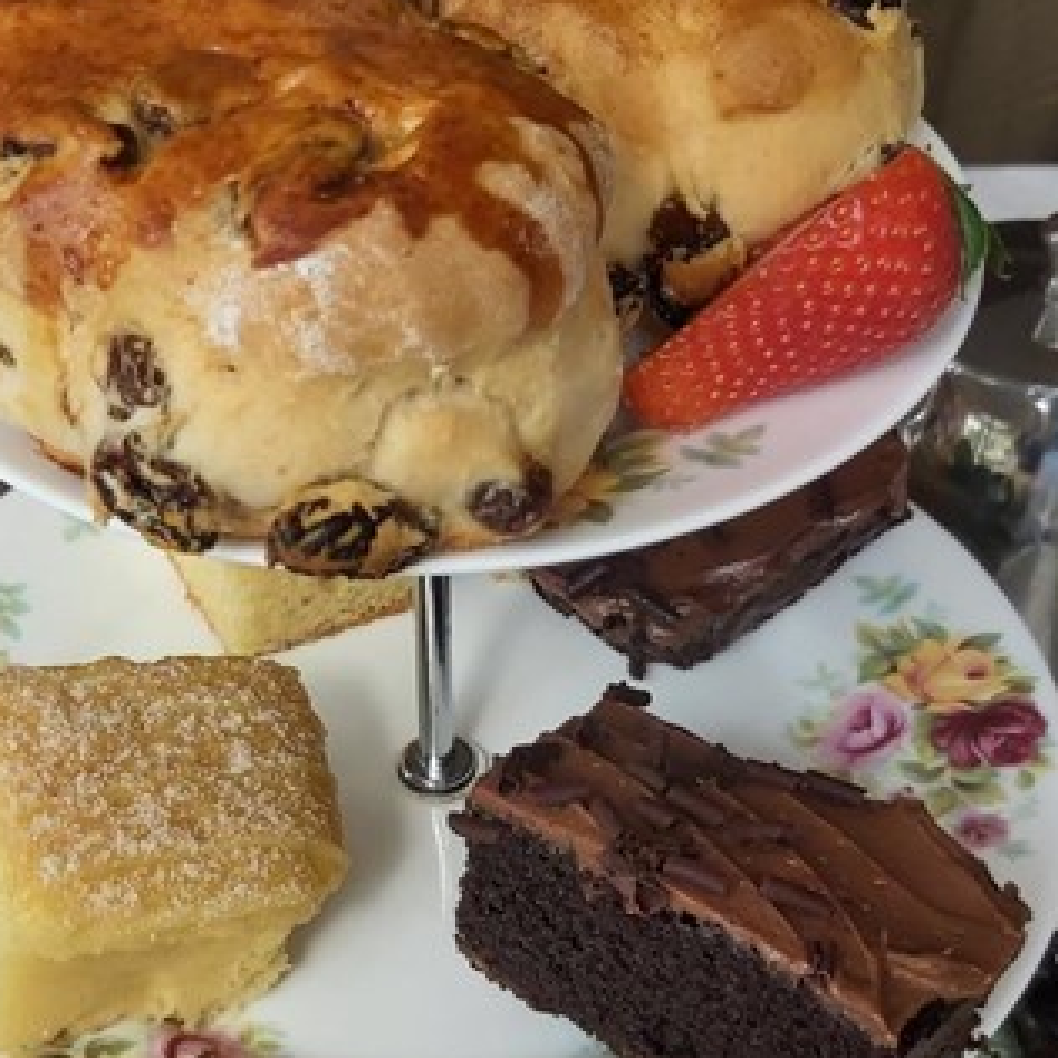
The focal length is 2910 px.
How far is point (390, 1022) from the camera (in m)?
0.472
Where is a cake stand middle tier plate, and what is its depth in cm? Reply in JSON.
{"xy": [386, 979], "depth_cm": 48.0}
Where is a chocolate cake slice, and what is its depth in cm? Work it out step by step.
Position in the image: (734, 919)
Edges: (460, 811), (975, 1019)
Size in the image = √((975 − 460)² + (1019 − 811)²) = 555 px
Real size ≈ 8.7 cm
Distance = focal length × real size / size in the image = 2910 × 8.7 / 555 = 45.6 cm
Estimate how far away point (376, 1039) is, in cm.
46.8
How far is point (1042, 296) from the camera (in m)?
0.626
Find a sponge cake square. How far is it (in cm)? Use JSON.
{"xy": [122, 838], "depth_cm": 46.1}
